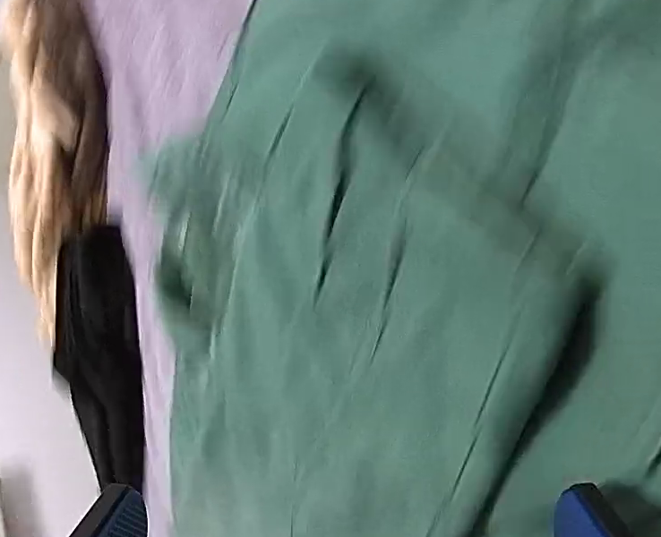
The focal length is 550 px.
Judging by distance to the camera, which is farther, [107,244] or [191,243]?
[107,244]

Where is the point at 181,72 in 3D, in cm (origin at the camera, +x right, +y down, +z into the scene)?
(-10.0, -13.4, 34.8)

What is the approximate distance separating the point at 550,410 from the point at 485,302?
3.0cm

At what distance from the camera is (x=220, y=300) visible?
11.22 inches

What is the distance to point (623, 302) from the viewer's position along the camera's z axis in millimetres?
98

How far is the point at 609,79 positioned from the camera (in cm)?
9.7

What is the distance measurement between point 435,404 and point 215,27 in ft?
0.81

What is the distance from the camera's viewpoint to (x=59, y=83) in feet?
1.92

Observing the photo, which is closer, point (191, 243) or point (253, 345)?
point (253, 345)

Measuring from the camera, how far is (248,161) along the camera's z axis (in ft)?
0.80

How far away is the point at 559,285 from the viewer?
0.355ft

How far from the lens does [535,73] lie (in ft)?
0.37

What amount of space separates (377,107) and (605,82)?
3.02 inches

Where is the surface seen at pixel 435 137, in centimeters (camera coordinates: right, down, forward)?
(2.8, -3.5, 14.2)

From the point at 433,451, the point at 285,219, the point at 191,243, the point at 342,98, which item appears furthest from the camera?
the point at 191,243

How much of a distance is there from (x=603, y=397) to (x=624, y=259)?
29mm

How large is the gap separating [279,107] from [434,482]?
15.4 centimetres

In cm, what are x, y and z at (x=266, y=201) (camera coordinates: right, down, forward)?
(-2.6, -2.7, 22.3)

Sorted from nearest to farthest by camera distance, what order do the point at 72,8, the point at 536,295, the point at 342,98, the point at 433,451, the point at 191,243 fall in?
1. the point at 536,295
2. the point at 433,451
3. the point at 342,98
4. the point at 191,243
5. the point at 72,8

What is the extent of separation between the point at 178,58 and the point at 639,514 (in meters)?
0.37

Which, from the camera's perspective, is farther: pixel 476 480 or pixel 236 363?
pixel 236 363

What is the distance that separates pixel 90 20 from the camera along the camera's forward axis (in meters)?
0.55

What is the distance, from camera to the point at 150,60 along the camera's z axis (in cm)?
43.1
